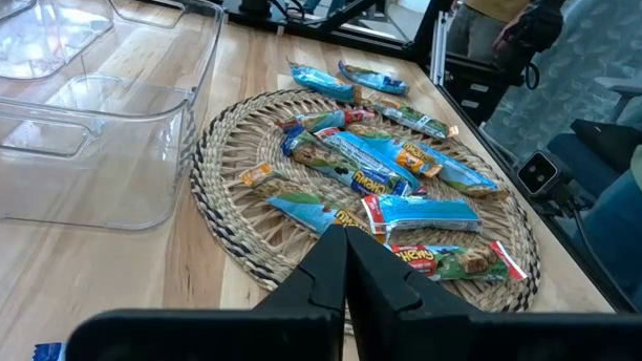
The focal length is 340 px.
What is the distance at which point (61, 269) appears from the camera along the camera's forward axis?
0.709 feet

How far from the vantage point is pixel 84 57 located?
441 mm

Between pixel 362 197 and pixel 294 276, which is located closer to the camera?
pixel 294 276

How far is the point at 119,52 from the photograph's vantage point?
18.61 inches

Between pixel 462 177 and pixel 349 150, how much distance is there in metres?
0.124

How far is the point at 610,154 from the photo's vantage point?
1.132 metres

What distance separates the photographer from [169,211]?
0.888 feet

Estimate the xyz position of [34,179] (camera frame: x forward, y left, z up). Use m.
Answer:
(0.256, 0.220, 0.000)

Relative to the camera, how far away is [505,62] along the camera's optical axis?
90.0cm

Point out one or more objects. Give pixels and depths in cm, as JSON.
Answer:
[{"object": "round wicker tray", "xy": [233, 245], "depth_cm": 24.6}]

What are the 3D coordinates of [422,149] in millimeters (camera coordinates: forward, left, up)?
(380, -113, 34)

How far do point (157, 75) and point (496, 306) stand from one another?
0.466 metres

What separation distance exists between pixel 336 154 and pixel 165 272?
17.4cm

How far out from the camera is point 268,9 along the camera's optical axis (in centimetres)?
67.5

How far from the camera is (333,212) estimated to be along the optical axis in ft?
0.855

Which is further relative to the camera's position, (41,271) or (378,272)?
(41,271)

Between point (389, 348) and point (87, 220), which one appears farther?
point (87, 220)

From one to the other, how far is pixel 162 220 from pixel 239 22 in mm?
519
